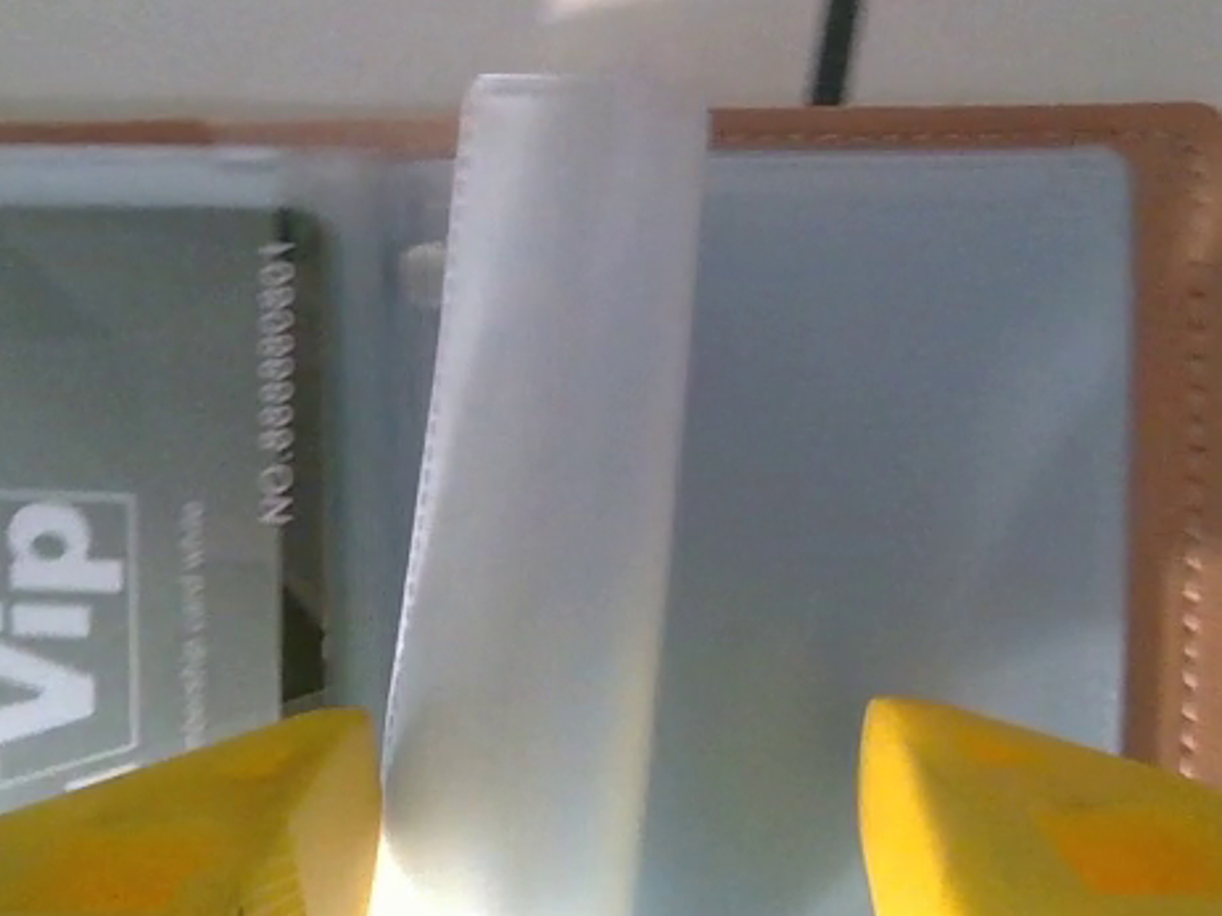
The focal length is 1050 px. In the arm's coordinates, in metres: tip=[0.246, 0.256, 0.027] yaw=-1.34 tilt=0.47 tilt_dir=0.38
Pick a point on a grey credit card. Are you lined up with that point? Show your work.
Grey credit card: at (56, 584)
Spot straight below the gripper: (623, 725)
Gap right in the image ≈ -0.058 m
Gap up in the image ≈ 0.014 m
Image right, in the arm's axes = (cos(yaw), sin(yaw)) = (cos(-1.34), sin(-1.34)) = (0.229, -0.973)
Image up, in the arm's axes = (-sin(yaw), cos(yaw)) = (0.973, 0.229)
Move = gap right × image right + gap up × image up = -0.058 × (0.229, -0.973) + 0.014 × (0.973, 0.229) = (0.000, 0.060) m
Target = tip + move = (0.246, 0.256) + (0.000, 0.060) = (0.246, 0.316) m
Distance to move = √(0.000² + 0.060²) = 0.060 m
Lined up (within 0.02 m)? 0.060 ≥ 0.02, so no
